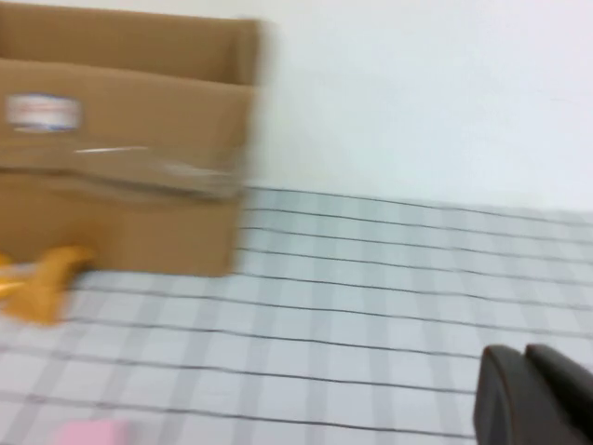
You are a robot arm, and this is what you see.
what is distance of the spot at column 310, row 333 to the camera
Answer in cm.

50.0 cm

What's the z-distance of the spot at column 153, row 251 from the camera (cm)?

50.9 cm

Need to know the nearer one: the spot at column 14, row 178 or the spot at column 311, row 115.

the spot at column 14, row 178

Tell me the distance from the viewpoint to the spot at column 418, row 60. Answer in cm.

62.0 cm

Ranking the spot at column 100, row 336 and the spot at column 289, row 212 by distance from the camera, which comes out farther?

the spot at column 289, row 212

Taking depth into account, what's the distance between the spot at column 310, row 333 and the spot at column 289, row 212 (cm)?

20.0 cm

